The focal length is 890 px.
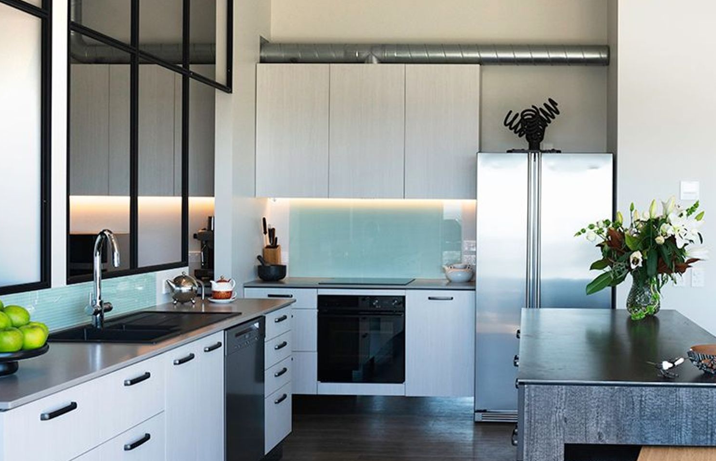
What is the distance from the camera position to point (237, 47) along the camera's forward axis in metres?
6.05

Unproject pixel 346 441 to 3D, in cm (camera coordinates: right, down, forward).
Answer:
(-7, 134, 569)

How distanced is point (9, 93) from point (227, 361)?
1487 mm

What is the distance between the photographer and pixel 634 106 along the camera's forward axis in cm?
566

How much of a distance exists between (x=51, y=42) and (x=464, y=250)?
3712 millimetres

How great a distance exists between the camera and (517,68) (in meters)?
6.66

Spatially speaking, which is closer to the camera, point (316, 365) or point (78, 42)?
point (78, 42)

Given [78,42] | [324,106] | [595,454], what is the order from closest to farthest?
[595,454] → [78,42] → [324,106]

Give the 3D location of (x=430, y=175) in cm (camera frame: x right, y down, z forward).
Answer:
(53, -40, 645)

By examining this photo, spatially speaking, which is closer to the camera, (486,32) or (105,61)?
(105,61)

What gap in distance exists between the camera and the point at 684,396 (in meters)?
2.59

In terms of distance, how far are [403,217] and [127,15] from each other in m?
2.95

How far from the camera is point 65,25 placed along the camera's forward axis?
3915 mm

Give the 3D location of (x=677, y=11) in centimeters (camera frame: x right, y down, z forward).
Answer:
(207, -142, 560)

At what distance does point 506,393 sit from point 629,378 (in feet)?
11.3

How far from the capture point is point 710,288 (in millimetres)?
5610

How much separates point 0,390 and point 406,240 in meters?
4.47

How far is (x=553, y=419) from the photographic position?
2.76 m

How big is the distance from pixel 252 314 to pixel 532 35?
11.0 ft

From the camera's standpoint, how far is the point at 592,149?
6.53 m

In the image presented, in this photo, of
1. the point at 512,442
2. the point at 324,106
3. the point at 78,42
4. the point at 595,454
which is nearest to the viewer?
the point at 595,454

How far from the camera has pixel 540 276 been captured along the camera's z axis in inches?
234
